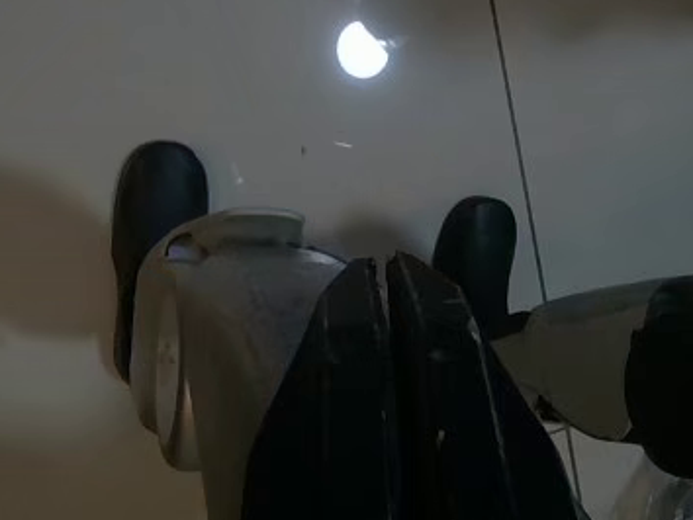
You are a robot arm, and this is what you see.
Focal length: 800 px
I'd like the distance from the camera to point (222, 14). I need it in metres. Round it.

~0.57 metres

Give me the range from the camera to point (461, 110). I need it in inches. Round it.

~25 inches

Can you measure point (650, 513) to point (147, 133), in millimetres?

~532 millimetres

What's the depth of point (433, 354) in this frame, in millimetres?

~81 millimetres

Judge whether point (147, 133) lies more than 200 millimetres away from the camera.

yes

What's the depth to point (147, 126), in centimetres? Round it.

~58 centimetres

